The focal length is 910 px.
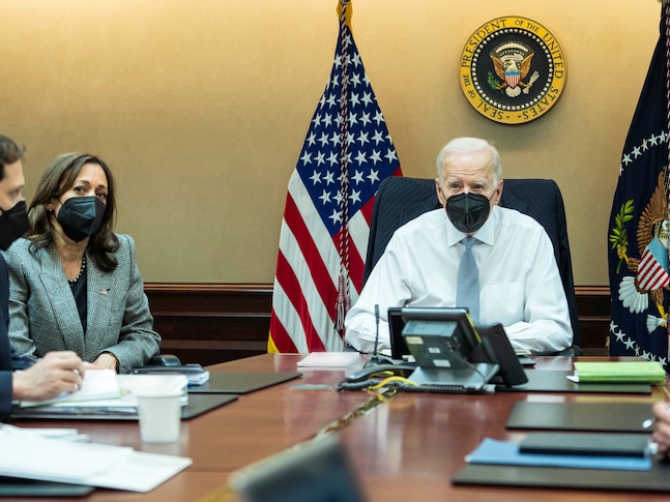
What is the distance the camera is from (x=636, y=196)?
446 cm

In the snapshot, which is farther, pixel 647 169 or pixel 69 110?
pixel 69 110

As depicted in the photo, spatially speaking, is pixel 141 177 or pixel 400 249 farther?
pixel 141 177

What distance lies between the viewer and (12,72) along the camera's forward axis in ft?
17.9

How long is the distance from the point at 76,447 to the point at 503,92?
3837mm

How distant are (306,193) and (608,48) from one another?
1764 mm

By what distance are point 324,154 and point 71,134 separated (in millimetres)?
1651

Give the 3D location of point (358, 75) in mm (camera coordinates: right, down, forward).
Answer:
(123, -912, 4728)

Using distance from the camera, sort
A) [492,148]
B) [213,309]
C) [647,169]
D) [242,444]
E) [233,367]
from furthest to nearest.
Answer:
[213,309]
[647,169]
[492,148]
[233,367]
[242,444]

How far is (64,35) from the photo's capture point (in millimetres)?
5391

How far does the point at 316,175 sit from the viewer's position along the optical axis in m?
4.78

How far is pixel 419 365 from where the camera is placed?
2355mm

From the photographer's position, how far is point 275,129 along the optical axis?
204 inches

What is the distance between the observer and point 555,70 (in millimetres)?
4810

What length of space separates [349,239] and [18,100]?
228 cm

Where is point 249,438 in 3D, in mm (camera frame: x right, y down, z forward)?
(-158, 343, 1672)

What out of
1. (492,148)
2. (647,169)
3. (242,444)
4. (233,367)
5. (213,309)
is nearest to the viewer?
(242,444)

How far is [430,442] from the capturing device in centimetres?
164

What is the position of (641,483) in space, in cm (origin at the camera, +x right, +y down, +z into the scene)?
(44, 33, 130)

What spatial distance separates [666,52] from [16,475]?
387cm

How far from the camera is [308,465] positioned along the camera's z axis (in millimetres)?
500

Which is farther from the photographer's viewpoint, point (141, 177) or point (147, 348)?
point (141, 177)

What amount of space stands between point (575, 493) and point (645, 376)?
1167 millimetres
